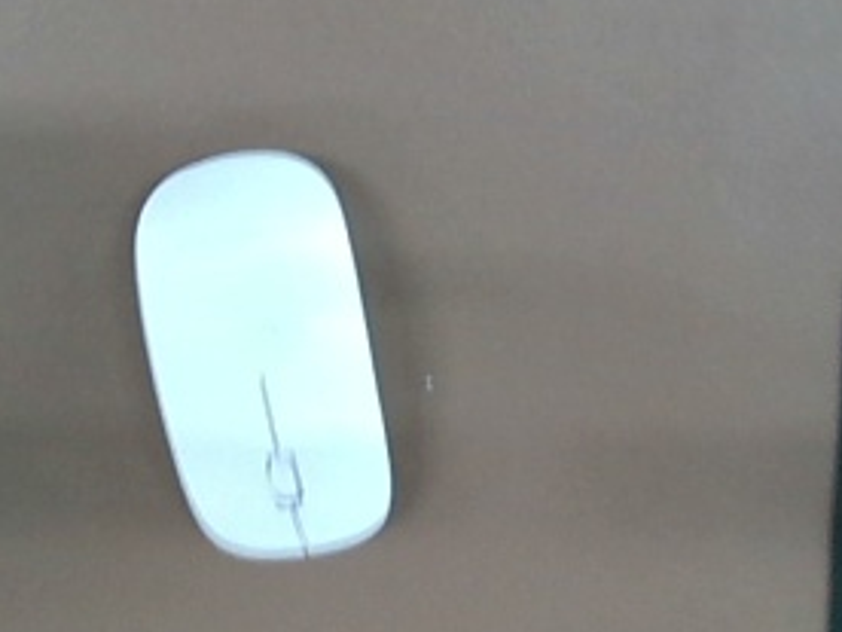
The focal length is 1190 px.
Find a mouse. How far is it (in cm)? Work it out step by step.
Pixel: (245, 254)
Edge pixels: (223, 153), (296, 555)
Span in pixels = sqrt((296 - 223)^2 + (555 - 153)^2) = 409 px
Real span: about 11.7 cm
Distance from the camera = focal length * real span / span in pixels = 1190 * 11.7 / 409 = 34.0 cm
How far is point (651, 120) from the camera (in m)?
0.311
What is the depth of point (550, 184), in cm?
31.7
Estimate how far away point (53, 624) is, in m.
0.354
